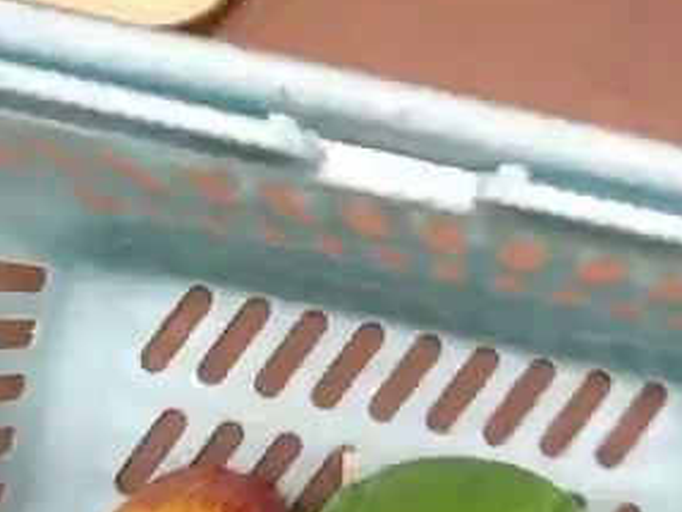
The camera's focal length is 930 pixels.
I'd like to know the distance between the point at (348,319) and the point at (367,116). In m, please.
roughly 0.182 m
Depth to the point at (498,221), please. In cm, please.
roughly 19.1 cm
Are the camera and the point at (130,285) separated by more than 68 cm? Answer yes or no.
no
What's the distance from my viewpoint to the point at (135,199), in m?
roughly 0.287 m
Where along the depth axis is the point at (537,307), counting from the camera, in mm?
roughly 329 mm
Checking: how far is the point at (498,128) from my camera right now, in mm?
roughly 171 mm
